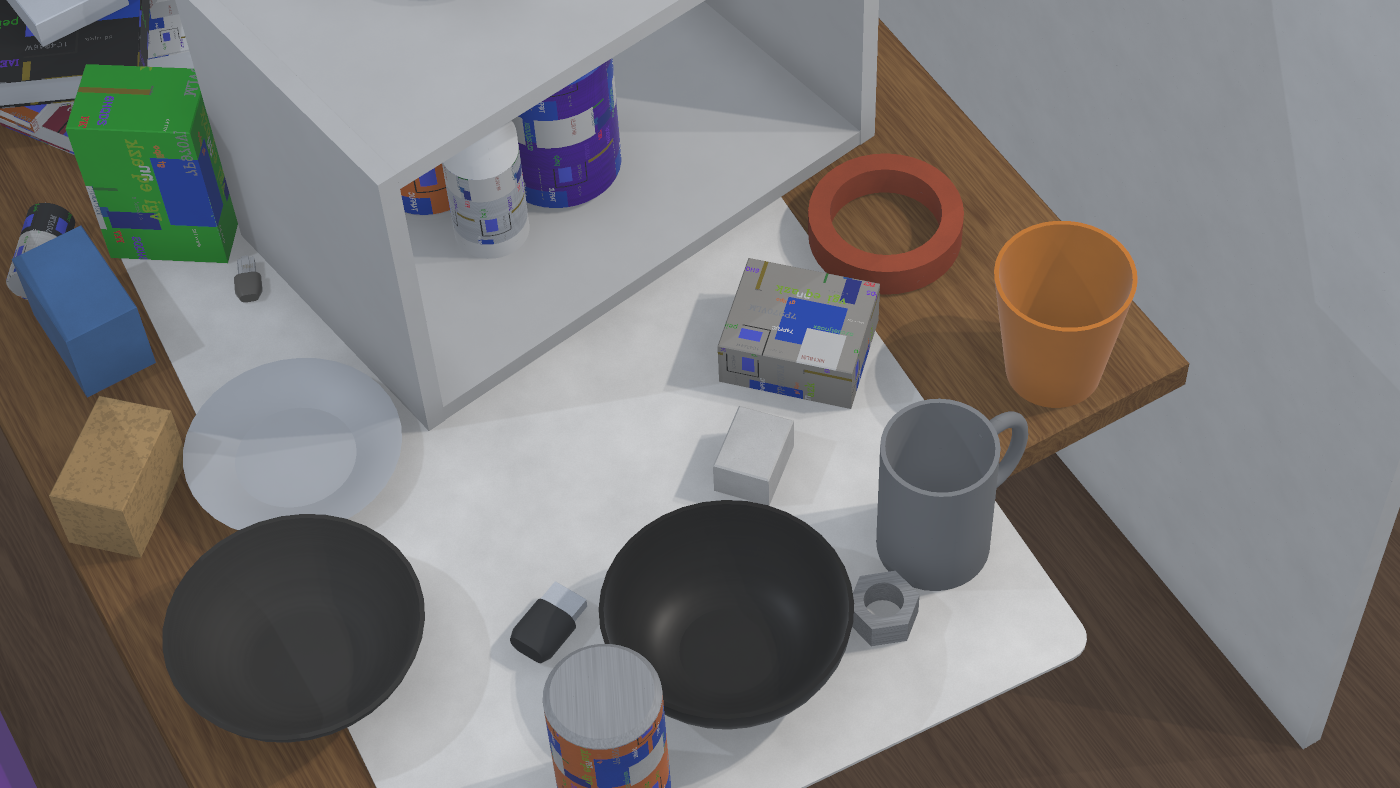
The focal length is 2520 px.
The spot at pixel (1349, 112) sits 1.79 meters from the camera.
Subtracting the depth of the box seen at (118, 476) from that of the spot at pixel (1033, 175) gives 0.73 meters.
The difference in camera distance, the spot at pixel (942, 736) minus the bowl seen at (293, 627), is 0.79 meters.
The distance separating the spot at pixel (1033, 175) and the bowl seen at (293, 627) is roughly 0.99 meters.
